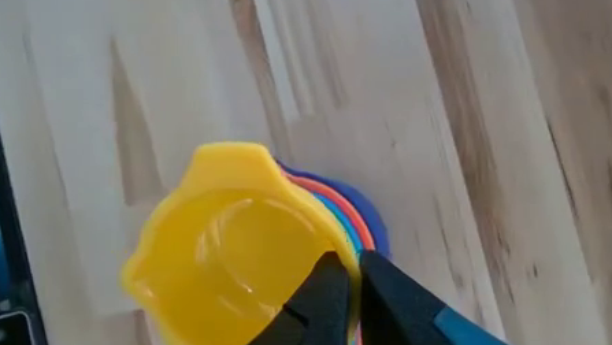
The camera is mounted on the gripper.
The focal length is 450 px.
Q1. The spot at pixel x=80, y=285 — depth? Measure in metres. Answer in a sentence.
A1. The spot at pixel x=80, y=285 lies at roughly 0.317 metres from the camera.

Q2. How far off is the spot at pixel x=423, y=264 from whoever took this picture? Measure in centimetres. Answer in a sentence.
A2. Measured from the camera, the spot at pixel x=423, y=264 is 23.6 centimetres away.

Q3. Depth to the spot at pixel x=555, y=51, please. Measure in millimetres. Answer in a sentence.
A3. Relative to the camera, the spot at pixel x=555, y=51 sits at a depth of 216 millimetres.

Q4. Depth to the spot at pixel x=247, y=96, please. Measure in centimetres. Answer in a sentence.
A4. The range from the camera to the spot at pixel x=247, y=96 is 27.2 centimetres.

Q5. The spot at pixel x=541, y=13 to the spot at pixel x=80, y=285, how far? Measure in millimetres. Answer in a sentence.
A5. Measured point to point, the spot at pixel x=541, y=13 and the spot at pixel x=80, y=285 are 336 millimetres apart.

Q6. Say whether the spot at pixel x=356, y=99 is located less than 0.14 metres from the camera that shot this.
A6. no

